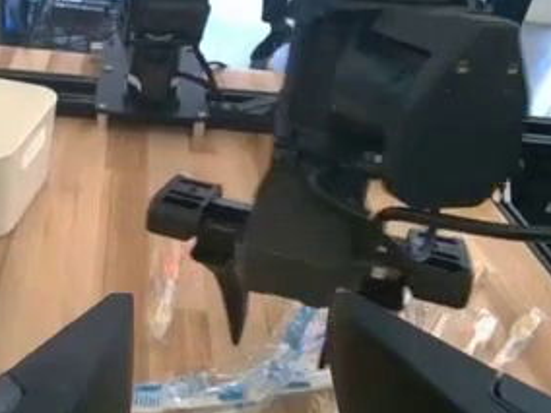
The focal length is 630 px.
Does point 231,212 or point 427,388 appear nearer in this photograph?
point 427,388

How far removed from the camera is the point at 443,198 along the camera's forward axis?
0.270m

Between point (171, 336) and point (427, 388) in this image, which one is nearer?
point (427, 388)

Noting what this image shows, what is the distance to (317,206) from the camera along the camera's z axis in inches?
12.44

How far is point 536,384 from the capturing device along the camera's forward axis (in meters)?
0.479

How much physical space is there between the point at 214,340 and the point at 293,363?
0.198 ft

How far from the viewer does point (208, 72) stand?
725mm

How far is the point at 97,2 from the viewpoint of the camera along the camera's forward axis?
2.812 meters

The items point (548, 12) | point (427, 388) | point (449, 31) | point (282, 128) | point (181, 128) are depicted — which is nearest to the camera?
point (427, 388)

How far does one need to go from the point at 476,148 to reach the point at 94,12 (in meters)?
2.772

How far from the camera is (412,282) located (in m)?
0.344

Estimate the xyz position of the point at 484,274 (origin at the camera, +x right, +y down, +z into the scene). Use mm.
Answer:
(179, 59, 580)

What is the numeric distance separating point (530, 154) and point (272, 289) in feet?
1.944

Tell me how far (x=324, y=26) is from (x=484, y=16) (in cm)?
6.8

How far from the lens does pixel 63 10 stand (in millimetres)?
2703

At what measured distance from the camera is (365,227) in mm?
310

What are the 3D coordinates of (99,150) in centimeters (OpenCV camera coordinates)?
(-18.2, -5.8, 63.0)

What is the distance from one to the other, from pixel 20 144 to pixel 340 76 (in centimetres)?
27.9

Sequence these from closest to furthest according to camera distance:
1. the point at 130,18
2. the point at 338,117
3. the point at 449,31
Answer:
the point at 449,31, the point at 338,117, the point at 130,18

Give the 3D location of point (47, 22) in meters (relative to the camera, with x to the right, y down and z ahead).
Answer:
(-0.987, -0.800, 2.606)

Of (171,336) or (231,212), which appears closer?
(231,212)

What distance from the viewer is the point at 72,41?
8.194 ft

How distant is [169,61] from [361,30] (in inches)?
16.28
